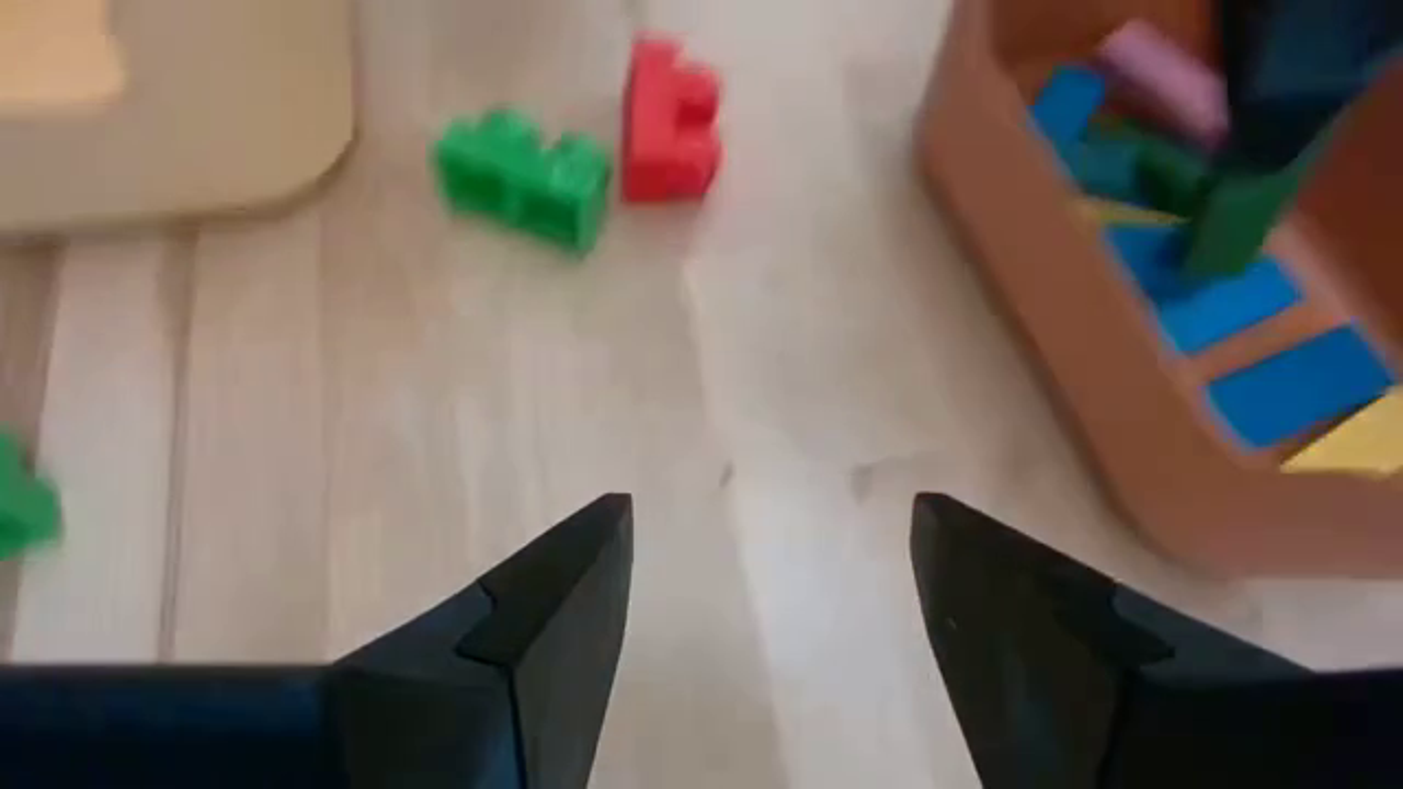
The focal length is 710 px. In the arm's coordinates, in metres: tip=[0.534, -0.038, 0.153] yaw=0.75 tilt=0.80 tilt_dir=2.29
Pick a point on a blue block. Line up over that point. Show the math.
Blue block: pixel (1303, 386)
Spot straight below the gripper: (724, 638)
Gap right in the picture ≈ 0.231 m
Gap up in the picture ≈ 0.097 m
Picture right, in the arm's axes = (cos(yaw), sin(yaw)) = (cos(0.75), sin(0.75)) = (0.732, 0.682)
Picture up, in the arm's axes = (-sin(yaw), cos(yaw)) = (-0.682, 0.732)
Move = gap right * picture right + gap up * picture up = 0.231 * (0.732, 0.682) + 0.097 * (-0.682, 0.732) = (0.103, 0.229) m
Goal = tip + move = (0.534, -0.038) + (0.103, 0.229) = (0.637, 0.191) m
Length of the move = sqrt(0.103^2 + 0.229^2) = 0.251 m
Lined up before moving (within 0.02 m)? 0.251 >= 0.02, so no
